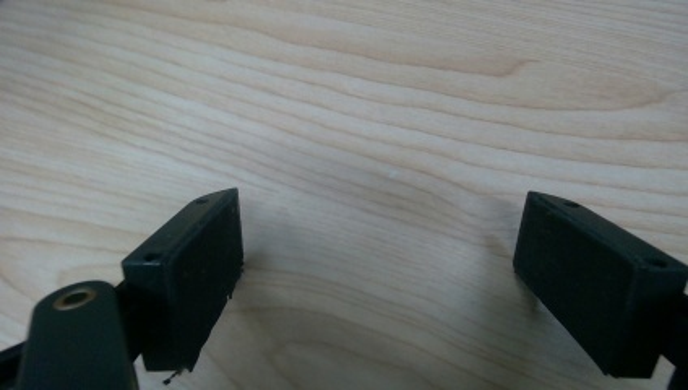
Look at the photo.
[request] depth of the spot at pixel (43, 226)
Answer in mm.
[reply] 109 mm
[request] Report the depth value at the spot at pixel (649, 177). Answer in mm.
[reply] 113 mm
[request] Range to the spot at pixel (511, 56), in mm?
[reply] 140 mm
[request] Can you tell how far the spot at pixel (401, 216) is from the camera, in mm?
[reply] 108 mm
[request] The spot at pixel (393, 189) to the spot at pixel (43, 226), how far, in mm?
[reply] 110 mm
